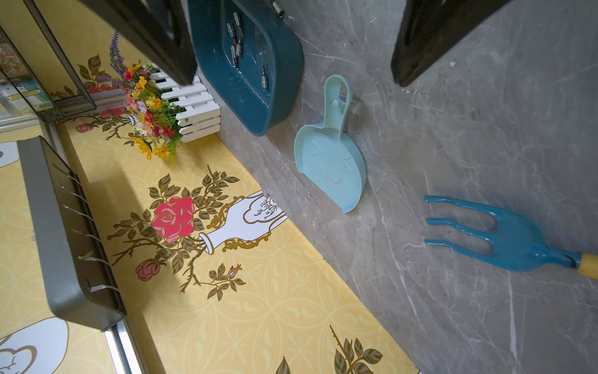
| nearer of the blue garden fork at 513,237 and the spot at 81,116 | blue garden fork at 513,237 |
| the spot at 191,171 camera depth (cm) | 65 |
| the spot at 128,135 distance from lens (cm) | 70 |
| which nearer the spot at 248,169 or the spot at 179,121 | spot at 179,121 |
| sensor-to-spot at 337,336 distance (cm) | 45 |
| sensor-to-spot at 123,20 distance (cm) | 6 |
